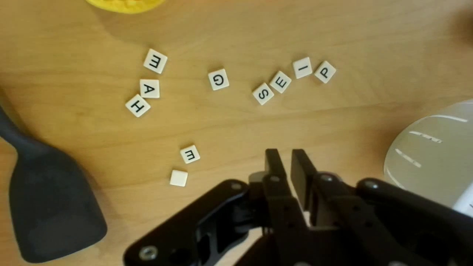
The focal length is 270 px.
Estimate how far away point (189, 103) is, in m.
0.30
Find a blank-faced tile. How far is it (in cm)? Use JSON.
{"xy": [179, 178], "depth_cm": 32.6}
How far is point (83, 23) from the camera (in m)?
0.25
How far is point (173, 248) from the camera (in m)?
0.09
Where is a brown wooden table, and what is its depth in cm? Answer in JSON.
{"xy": [236, 124], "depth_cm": 31.5}
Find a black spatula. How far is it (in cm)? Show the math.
Position in the image: (55, 203)
Opposite edges: (9, 186), (78, 164)
Apparent span = sqrt((78 - 9)**2 + (186 - 164)**2) = 72 px
Physical span ~ 7.4 cm
Distance = focal length * physical span / apparent span = 270 * 7.4 / 72 = 27.8 cm
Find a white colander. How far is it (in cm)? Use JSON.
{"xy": [432, 162], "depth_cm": 24.3}
